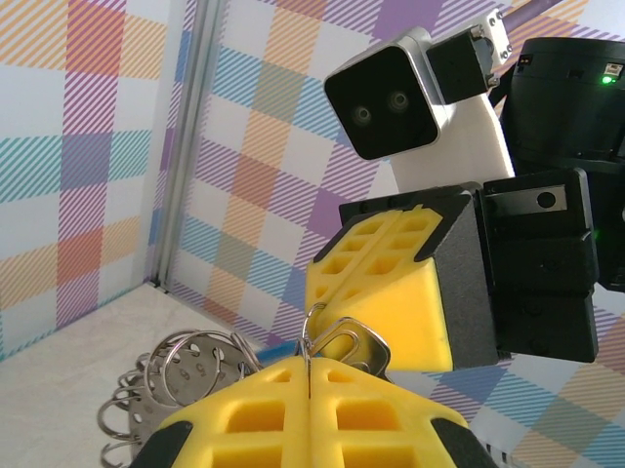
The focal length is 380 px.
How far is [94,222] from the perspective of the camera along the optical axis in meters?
0.663

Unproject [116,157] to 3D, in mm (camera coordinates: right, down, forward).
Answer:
(-324, -133, 648)

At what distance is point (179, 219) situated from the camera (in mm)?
842

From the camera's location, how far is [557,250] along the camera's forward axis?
13.5 cm

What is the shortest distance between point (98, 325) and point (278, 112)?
51.2cm

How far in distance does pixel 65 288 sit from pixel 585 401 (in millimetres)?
916

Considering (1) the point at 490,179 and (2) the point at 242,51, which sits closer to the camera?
(1) the point at 490,179

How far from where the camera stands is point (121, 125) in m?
0.628

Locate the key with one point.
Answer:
[278,352]

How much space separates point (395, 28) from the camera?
0.589 meters

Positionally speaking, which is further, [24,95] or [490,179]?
[24,95]

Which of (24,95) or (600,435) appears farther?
(600,435)

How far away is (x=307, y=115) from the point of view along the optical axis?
0.682 m

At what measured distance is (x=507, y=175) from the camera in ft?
0.517

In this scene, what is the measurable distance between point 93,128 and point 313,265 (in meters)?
0.577

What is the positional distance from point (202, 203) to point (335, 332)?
29.76 inches

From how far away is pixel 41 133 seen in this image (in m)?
0.508

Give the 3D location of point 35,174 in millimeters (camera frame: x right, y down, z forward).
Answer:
(-375, -85, 524)
